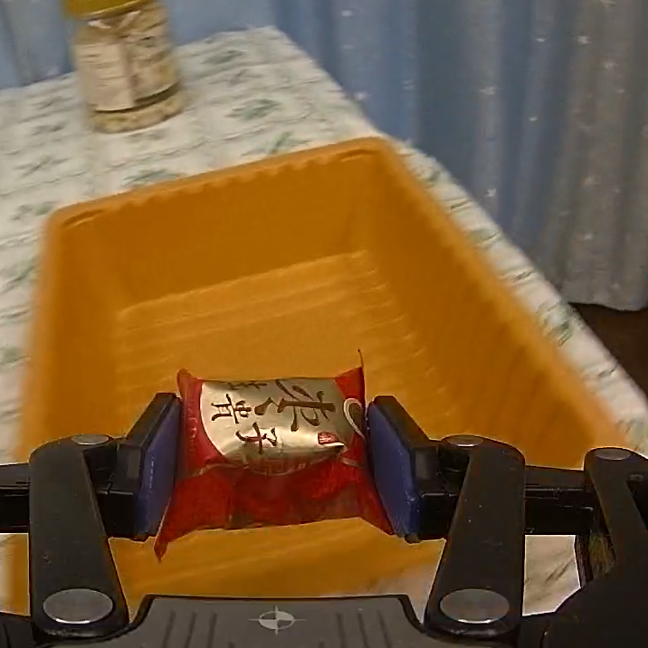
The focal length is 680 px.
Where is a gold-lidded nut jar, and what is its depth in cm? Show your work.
Position in the image: (123, 53)
Edge pixels: (74, 61), (170, 41)
Apparent size = √((170 − 74)² + (61 − 41)²) = 98 px
Actual size ≈ 9.3 cm
Distance from the camera = focal length × actual size ÷ apparent size = 680 × 9.3 ÷ 98 = 64.5 cm
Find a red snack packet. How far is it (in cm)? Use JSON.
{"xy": [274, 450], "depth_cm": 12.6}
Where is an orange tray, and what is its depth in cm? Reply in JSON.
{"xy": [304, 262], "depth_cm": 42.6}
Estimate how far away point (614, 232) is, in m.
1.30
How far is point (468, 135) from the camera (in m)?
1.03
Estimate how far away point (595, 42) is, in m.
1.10
